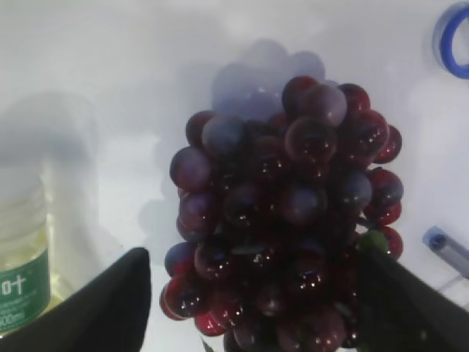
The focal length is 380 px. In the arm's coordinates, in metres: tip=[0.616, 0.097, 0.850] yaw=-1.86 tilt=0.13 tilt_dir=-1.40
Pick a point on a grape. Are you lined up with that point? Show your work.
Grape: pixel (191, 169)
Going straight down, the gripper lands at: (246, 236)
Error right in the picture: about -0.021 m
Error up in the picture: about 0.022 m
Picture right, in the arm's axes = (cos(yaw), sin(yaw)) = (cos(-1.86), sin(-1.86)) = (-0.285, -0.958)
Picture up, in the arm's axes = (-sin(yaw), cos(yaw)) = (0.958, -0.285)
Move = error right * picture right + error up * picture up = -0.021 * (-0.285, -0.958) + 0.022 * (0.958, -0.285) = (0.027, 0.014) m
New position = tip + move = (0.616, 0.097) + (0.027, 0.014) = (0.643, 0.111) m
Length of the move = sqrt(0.027^2 + 0.014^2) = 0.030 m
Lined up (within 0.02 m)? 0.030 >= 0.02, so no
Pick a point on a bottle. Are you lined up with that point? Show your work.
Bottle: pixel (25, 266)
Going straight down, the gripper lands at: (246, 236)
Error right in the picture: about -0.087 m
Error up in the picture: about -0.016 m
Picture right, in the arm's axes = (cos(yaw), sin(yaw)) = (cos(-1.86), sin(-1.86)) = (-0.285, -0.958)
Picture up, in the arm's axes = (-sin(yaw), cos(yaw)) = (0.958, -0.285)
Move = error right * picture right + error up * picture up = -0.087 * (-0.285, -0.958) + (-0.016) * (0.958, -0.285) = (0.009, 0.088) m
New position = tip + move = (0.616, 0.097) + (0.009, 0.088) = (0.625, 0.185) m
Length of the move = sqrt(0.009^2 + 0.088^2) = 0.088 m
Lined up (within 0.02 m)? 0.088 >= 0.02, so no
